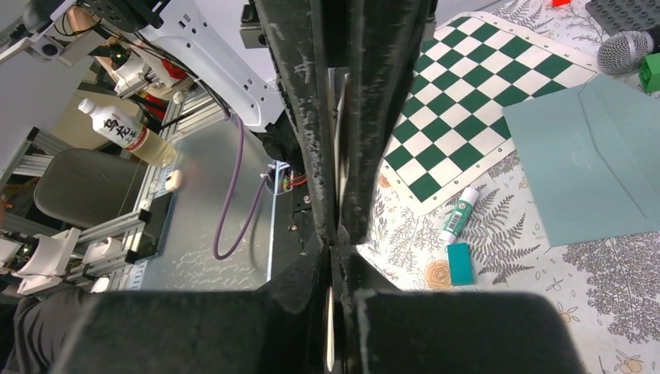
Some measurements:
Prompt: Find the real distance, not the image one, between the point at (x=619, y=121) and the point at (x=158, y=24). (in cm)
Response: 56.4 centimetres.

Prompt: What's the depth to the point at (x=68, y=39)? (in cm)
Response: 71.1 centimetres.

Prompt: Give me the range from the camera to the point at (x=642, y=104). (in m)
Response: 0.411 metres.

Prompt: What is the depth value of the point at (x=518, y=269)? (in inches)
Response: 15.3 inches.

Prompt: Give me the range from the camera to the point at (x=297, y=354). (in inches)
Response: 2.0 inches.

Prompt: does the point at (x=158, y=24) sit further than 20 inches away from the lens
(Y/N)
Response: N.

